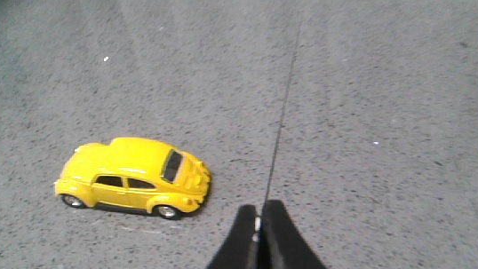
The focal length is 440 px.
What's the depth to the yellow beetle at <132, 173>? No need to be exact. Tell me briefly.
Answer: The yellow beetle at <132, 173> sits 29 cm from the camera.
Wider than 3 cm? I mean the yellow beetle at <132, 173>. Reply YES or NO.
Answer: YES
